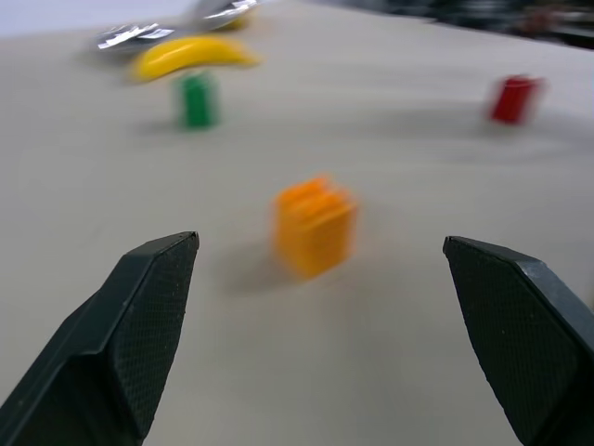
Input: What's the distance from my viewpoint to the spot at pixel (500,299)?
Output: It's roughly 0.076 m from the lens.
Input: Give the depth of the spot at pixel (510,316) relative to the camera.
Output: Its depth is about 0.072 m.
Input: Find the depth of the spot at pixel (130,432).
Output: About 0.065 m from the camera.
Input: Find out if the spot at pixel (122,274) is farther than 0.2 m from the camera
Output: no
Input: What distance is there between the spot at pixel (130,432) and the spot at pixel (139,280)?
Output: That's roughly 0.027 m.
